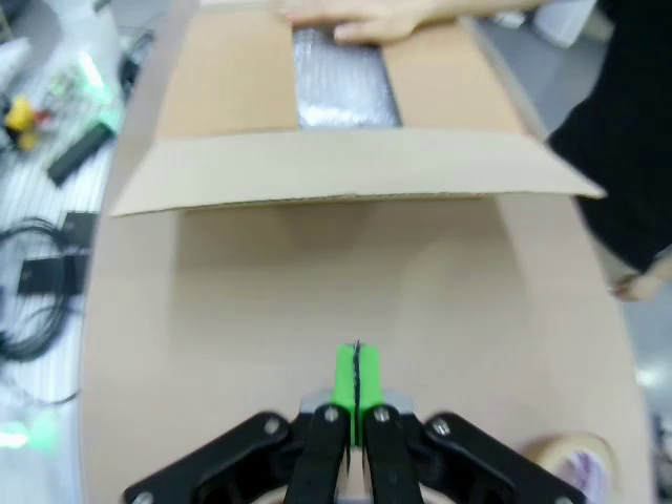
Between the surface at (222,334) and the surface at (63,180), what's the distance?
49.5 centimetres

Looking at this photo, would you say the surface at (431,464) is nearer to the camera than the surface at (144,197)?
yep

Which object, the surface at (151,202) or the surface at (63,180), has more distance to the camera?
the surface at (63,180)

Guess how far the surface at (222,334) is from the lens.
32.8 centimetres

